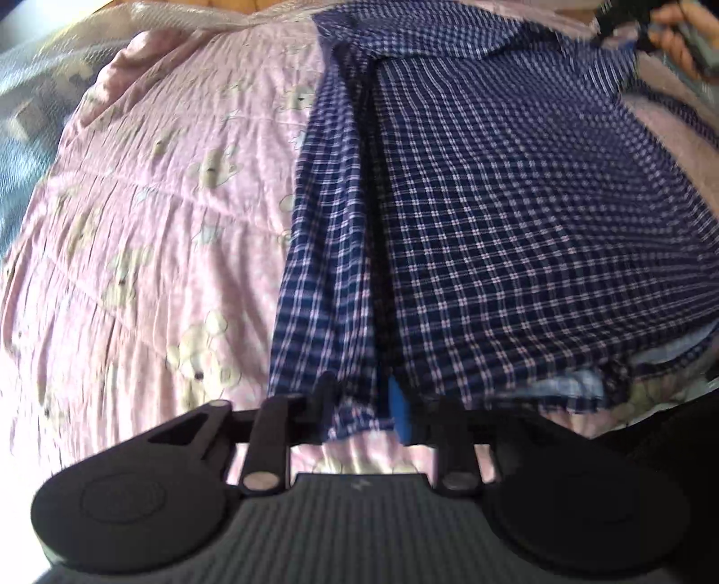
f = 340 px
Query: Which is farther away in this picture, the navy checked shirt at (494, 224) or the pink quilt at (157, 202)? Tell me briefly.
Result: The more distant is the pink quilt.
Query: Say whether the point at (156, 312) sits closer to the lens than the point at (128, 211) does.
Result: Yep.
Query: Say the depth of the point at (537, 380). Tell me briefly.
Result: Looks like 15.2 centimetres.
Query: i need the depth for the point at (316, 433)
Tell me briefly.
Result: 9.0 centimetres.
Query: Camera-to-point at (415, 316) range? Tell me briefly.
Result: Depth: 18.2 centimetres.
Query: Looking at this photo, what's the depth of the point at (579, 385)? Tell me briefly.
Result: Close to 15.3 centimetres.
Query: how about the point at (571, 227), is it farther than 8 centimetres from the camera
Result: Yep.
